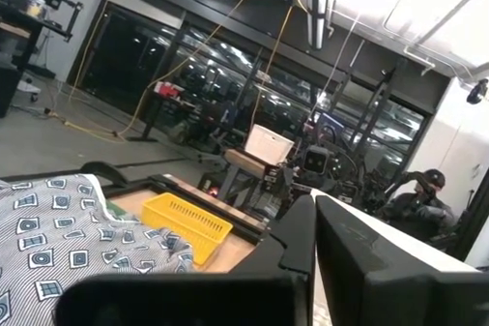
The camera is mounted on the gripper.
| the garment located at (56, 234) separation from fingertips | 0.27m |
